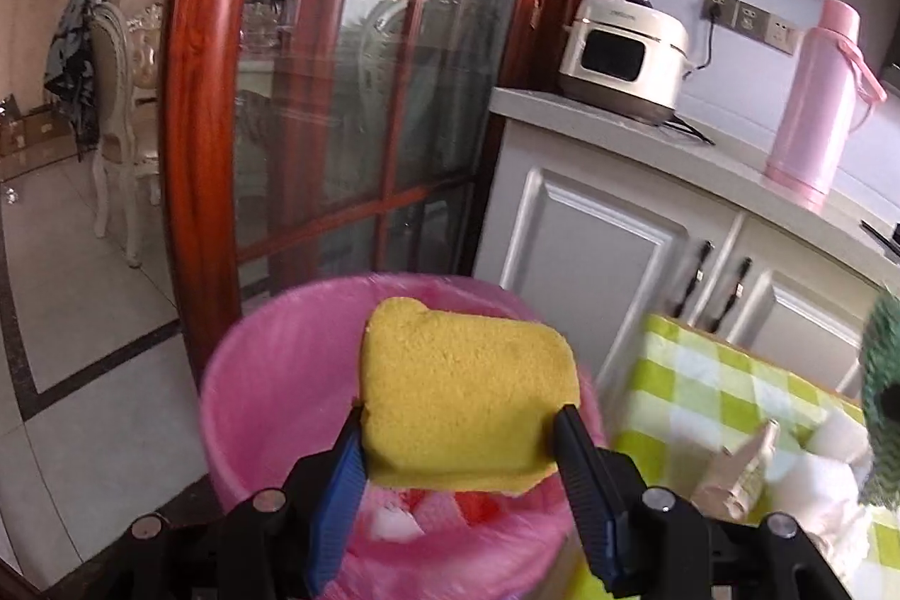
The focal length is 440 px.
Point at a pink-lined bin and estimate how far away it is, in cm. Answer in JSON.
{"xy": [253, 403], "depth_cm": 26.8}
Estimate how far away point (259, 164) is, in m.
0.47
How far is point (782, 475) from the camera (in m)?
0.31
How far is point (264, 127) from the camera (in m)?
0.45
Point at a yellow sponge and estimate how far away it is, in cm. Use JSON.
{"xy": [464, 403], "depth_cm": 11.2}
